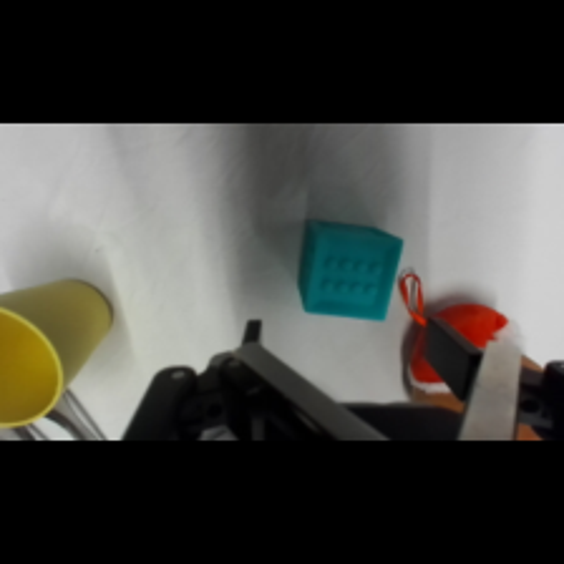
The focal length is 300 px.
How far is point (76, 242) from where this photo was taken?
232 mm

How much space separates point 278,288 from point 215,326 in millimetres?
62

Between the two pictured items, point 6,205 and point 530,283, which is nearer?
point 6,205

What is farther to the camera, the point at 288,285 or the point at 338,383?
the point at 338,383

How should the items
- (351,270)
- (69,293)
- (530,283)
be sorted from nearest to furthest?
(351,270), (69,293), (530,283)

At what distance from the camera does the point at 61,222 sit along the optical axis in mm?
227

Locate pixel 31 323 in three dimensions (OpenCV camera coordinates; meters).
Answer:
(-0.138, 0.021, 0.166)

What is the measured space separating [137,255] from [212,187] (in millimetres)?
79

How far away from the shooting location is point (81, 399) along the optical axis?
0.269m

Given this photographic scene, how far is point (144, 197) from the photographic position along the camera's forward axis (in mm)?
224

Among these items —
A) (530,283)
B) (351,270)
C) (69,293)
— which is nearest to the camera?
(351,270)

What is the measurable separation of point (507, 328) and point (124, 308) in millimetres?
292

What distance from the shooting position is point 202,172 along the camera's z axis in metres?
0.220

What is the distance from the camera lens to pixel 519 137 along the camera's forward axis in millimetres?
219

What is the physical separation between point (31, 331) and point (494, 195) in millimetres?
371

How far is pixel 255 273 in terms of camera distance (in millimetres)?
241

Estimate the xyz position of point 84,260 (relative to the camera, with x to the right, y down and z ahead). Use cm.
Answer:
(-15.4, -2.0, 23.5)

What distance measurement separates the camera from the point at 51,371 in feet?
0.742

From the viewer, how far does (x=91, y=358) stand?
25.8cm

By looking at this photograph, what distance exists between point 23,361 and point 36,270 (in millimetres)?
69

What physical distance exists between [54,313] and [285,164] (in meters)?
0.179

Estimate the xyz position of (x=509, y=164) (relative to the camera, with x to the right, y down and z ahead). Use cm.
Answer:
(16.7, -8.9, 22.4)
